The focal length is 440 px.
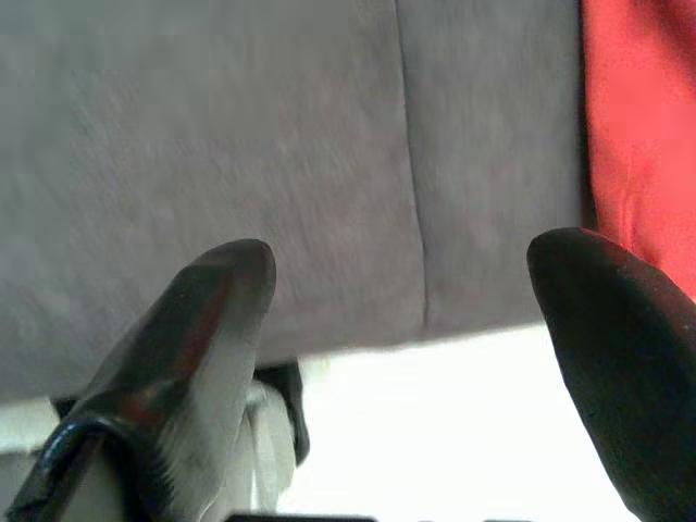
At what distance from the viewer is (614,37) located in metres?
0.20

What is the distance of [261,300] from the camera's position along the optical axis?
0.09 m

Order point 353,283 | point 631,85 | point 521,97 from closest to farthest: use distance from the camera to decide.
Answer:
point 631,85 < point 521,97 < point 353,283

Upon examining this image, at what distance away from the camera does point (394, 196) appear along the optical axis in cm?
24.9

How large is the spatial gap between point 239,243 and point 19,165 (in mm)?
183

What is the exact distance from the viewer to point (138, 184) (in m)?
0.22

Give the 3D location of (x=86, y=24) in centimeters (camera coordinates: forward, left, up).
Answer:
(20.3, 11.9, 10.3)

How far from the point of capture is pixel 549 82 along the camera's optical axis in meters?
0.23

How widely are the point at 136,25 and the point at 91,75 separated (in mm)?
31

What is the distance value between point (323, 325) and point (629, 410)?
0.698 feet

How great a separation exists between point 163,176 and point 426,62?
14.9cm

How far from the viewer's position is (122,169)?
0.21 m

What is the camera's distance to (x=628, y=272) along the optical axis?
0.07 metres

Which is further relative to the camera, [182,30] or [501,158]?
[501,158]

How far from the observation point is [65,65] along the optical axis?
204 millimetres

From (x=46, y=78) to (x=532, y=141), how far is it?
0.793ft

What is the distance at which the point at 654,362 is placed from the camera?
61 mm

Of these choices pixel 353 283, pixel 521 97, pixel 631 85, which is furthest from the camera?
pixel 353 283

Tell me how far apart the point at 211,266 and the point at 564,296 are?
6.6 cm

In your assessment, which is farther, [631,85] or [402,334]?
[402,334]

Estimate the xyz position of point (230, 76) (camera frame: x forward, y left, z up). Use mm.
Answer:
(214, 56, 84)

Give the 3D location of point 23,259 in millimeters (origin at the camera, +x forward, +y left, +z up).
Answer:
(222, 163, -5)

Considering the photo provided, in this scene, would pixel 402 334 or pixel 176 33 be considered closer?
pixel 176 33
